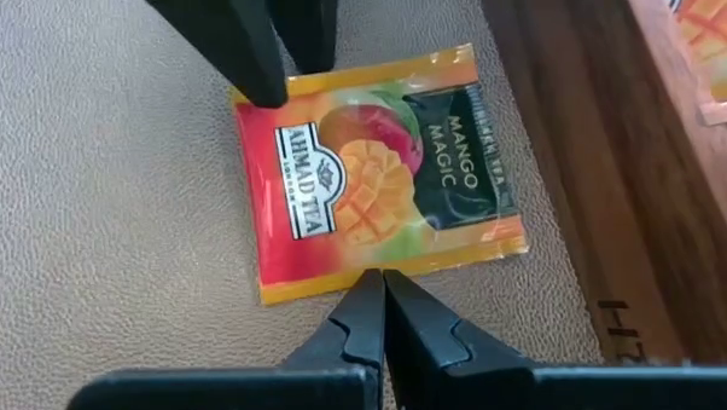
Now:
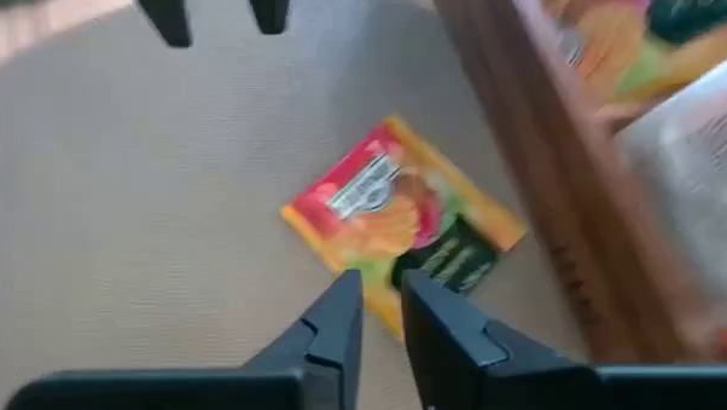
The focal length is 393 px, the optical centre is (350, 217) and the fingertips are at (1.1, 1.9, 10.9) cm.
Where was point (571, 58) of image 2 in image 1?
[671, 0]
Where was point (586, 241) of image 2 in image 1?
[661, 295]
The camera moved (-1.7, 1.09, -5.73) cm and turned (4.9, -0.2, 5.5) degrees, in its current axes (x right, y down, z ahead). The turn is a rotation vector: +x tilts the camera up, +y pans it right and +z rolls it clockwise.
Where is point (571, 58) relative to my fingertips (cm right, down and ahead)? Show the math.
Match in image 1: (671, 0)
Lens distortion: small
Corrected for the turn = (671, 0) rotated by (-4.9, 0.2, -5.5) degrees = (639, 13)
Shift in x = 639 - 571 = 68 px
Pixels from centre = 639 - 350 = 289 px
Depth = (focal length * move right - pixels from centre * move ahead) / shift = (393 * (-1.7) - 289 * (-5.73)) / 68 = (-668.1 - (-1655.97)) / 68 = 987.87 / 68 = 14.5 cm
Right of the camera = (x - centre x) * depth / focal length = (571 - 350) * 14.5 / 393 = 8.2 cm
Down from the camera = (y - centre y) * depth / focal length = (58 - 217) * 14.5 / 393 = -5.9 cm
Offset = (right, down, depth) - fingertips = (8.2, -5.9, 14.5) - (1.1, 1.9, 10.9) = (7.1, -7.8, 3.6) cm
Between the fingers? no
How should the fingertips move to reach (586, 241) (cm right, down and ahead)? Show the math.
Match in image 1: (661, 295)
Lens distortion: small
Corrected for the turn = (661, 295) rotated by (-4.9, 0.2, -5.5) degrees = (677, 300)
Shift in x = 677 - 586 = 91 px
Pixels from centre = 677 - 350 = 327 px
Depth = (focal length * move right - pixels from centre * move ahead) / shift = (393 * (-1.7) - 327 * (-5.73)) / 91 = (-668.1 - (-1873.71)) / 91 = 1205.61 / 91 = 13.2 cm
Right of the camera = (x - centre x) * depth / focal length = (586 - 350) * 13.2 / 393 = 7.9 cm
Down from the camera = (y - centre y) * depth / focal length = (241 - 217) * 13.2 / 393 = 0.8 cm
Offset = (right, down, depth) - fingertips = (7.9, 0.8, 13.2) - (1.1, 1.9, 10.9) = (6.8, -1.1, 2.3) cm
Between the fingers? no
